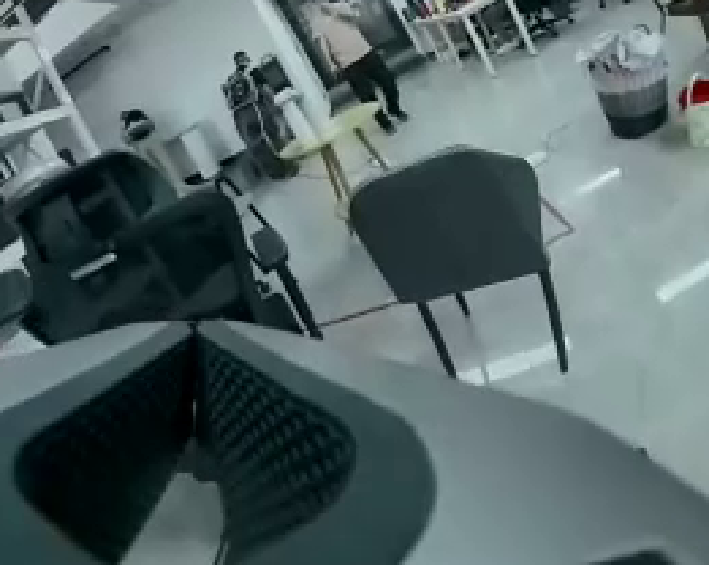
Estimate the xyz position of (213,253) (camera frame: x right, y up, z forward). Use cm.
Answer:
(-26.8, 4.6, 78.5)

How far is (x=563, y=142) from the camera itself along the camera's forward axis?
2.452m

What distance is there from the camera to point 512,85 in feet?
11.852

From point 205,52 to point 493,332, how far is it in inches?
145.64

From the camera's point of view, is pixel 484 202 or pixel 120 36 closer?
pixel 484 202

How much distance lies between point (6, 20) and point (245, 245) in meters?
4.664

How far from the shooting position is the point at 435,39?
4.591m

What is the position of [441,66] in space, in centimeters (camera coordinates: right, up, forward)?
(119.4, 247.7, 471.0)

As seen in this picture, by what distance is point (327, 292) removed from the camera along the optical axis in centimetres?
232.5

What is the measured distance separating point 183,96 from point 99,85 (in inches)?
41.82

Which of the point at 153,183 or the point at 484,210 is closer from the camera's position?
the point at 153,183

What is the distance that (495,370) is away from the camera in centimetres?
149.2

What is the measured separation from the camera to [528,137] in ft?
8.905

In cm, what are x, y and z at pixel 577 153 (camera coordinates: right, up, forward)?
(127.1, 61.6, 228.1)

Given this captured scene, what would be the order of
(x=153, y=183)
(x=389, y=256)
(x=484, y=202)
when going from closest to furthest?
(x=153, y=183) < (x=484, y=202) < (x=389, y=256)

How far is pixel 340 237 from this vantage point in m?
2.767

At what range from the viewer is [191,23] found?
134.11 inches

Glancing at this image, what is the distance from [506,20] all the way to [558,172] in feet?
10.750

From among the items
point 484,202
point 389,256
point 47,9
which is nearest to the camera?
point 484,202

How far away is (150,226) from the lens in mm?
684

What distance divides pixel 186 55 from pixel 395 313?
3.420 m

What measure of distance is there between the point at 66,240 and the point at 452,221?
81.5 cm

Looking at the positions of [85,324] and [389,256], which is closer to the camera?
[85,324]
